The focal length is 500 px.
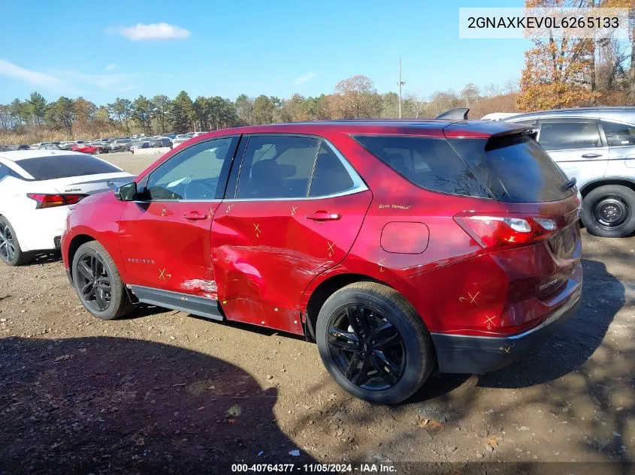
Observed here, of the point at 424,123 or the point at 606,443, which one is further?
the point at 424,123

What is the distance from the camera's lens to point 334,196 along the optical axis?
319 cm

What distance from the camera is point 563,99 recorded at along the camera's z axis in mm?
24641

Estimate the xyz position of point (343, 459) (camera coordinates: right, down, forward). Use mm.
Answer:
(143, 1207, 2709)

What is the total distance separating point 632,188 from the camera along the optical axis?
693 cm

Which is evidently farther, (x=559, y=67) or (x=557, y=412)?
(x=559, y=67)

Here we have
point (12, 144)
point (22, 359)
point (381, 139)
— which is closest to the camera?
point (381, 139)

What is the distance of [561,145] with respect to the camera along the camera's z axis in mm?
7395

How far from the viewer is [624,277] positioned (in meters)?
5.35

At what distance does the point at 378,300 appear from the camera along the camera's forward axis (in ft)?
9.71

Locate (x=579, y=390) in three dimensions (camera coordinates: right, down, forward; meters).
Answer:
(1.70, 1.00, 3.24)

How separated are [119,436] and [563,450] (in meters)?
2.51

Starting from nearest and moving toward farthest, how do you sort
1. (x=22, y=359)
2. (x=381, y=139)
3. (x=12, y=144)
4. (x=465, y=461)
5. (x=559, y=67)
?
1. (x=465, y=461)
2. (x=381, y=139)
3. (x=22, y=359)
4. (x=559, y=67)
5. (x=12, y=144)

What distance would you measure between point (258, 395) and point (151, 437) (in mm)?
731

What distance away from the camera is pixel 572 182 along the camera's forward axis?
135 inches

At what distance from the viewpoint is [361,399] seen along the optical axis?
326 centimetres

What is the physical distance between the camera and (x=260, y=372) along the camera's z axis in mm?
3695

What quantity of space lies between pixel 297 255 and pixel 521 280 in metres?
1.37

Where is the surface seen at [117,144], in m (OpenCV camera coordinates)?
(-25.34, -11.81, 63.28)

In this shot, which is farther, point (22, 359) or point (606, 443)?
point (22, 359)

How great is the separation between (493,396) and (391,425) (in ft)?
2.41

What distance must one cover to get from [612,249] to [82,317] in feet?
20.9

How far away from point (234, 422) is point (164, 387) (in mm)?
734
